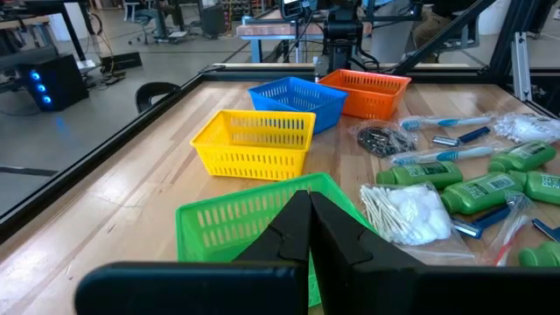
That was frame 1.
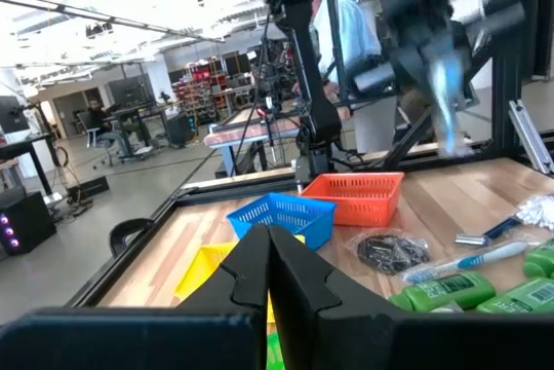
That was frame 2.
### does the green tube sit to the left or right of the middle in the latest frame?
right

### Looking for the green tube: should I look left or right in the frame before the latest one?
right

